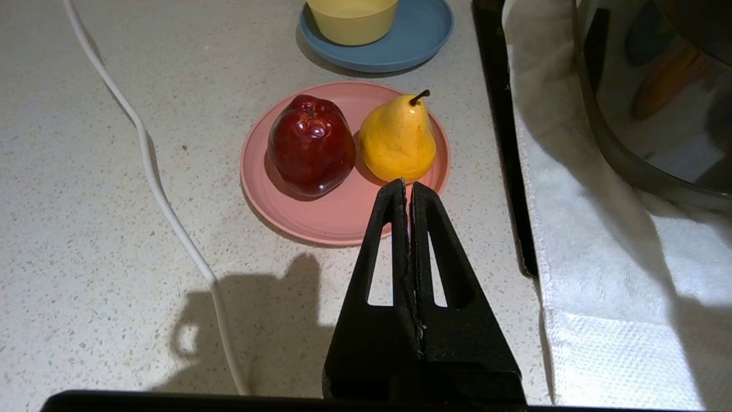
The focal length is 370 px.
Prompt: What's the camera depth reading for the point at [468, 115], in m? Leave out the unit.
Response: 0.410

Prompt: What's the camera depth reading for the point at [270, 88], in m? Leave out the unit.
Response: 0.418

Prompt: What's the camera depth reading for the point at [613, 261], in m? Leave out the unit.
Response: 0.309

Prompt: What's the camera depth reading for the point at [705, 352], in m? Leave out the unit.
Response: 0.271

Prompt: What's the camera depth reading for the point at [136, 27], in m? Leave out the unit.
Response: 0.471

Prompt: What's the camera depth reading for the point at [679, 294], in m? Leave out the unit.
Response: 0.294

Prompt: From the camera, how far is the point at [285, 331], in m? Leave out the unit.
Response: 0.276

